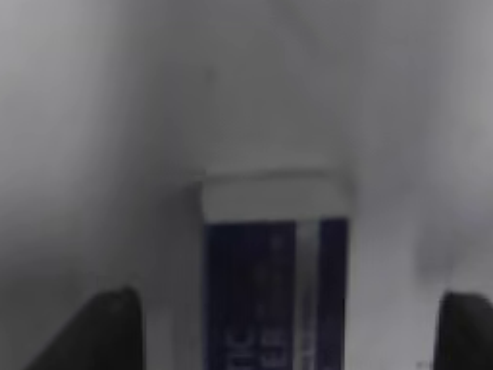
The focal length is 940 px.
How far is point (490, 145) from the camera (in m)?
0.13
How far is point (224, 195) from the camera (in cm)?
12.7
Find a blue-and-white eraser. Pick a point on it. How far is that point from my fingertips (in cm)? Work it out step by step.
Where the fingertips would meet: pixel (285, 359), depth ≈ 12.0 cm
Blue-and-white eraser: pixel (274, 230), depth ≈ 12.3 cm
Ahead = object depth − fingertip depth = 12.3 − 12.0 = 0.3 cm
Right of the fingertips ≈ -0.1 cm
Down from the fingertips ≈ -1.6 cm
Distance = √(ahead² + right² + down²) = √(0.3² + (-0.1)² + (-1.6)²) = 1.6 cm
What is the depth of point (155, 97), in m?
0.12
